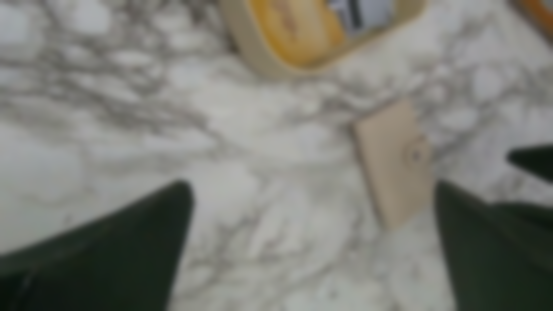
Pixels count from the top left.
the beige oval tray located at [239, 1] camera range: 25.4 cm.
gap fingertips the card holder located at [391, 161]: 23.6 cm.
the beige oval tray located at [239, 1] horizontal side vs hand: Left.
